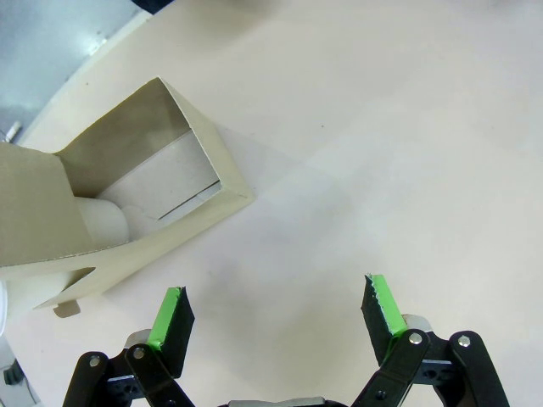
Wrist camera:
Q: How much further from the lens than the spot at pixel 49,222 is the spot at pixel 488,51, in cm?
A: 8.6 centimetres.
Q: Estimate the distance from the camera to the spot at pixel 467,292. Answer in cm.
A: 21.3 centimetres.
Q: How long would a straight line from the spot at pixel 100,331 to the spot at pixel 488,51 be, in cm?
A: 47.7 centimetres.
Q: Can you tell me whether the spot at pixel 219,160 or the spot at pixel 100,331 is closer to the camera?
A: The spot at pixel 219,160.
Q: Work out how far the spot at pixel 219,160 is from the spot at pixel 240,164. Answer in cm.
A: 6.0 centimetres.
